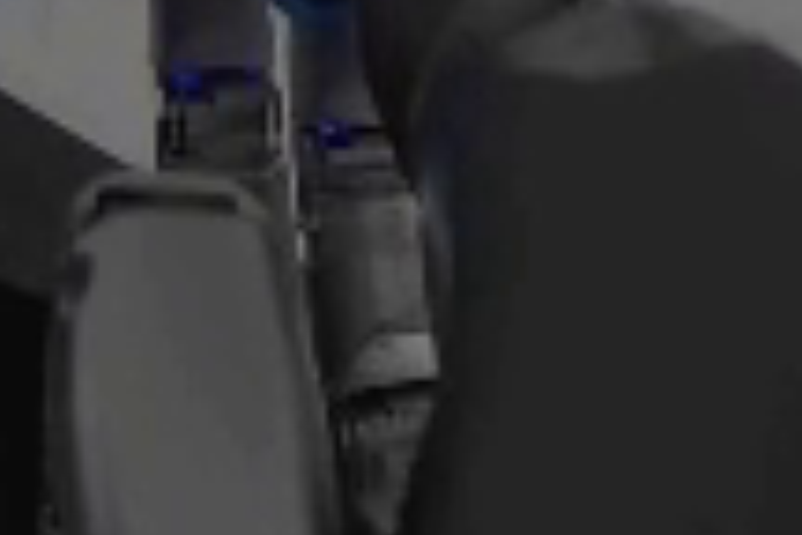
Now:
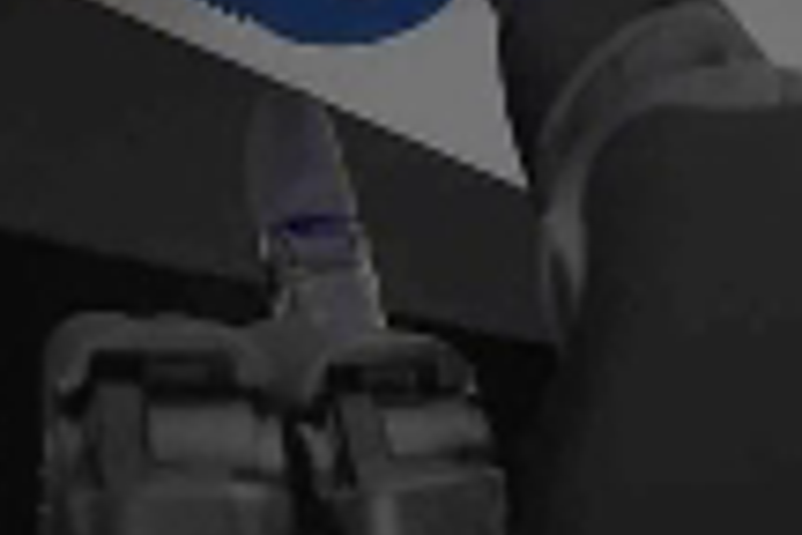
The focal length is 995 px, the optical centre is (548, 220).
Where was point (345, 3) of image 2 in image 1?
out of view
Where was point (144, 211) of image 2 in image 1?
out of view
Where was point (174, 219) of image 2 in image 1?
out of view
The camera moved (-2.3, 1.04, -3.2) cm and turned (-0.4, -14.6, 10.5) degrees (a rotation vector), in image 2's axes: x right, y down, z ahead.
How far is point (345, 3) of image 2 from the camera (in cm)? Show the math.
In image 1: out of view, so can't triangulate
Estimated depth ≈ 14.8 cm
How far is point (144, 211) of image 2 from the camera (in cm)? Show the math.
In image 1: out of view, so can't triangulate
Estimated depth ≈ 25.2 cm
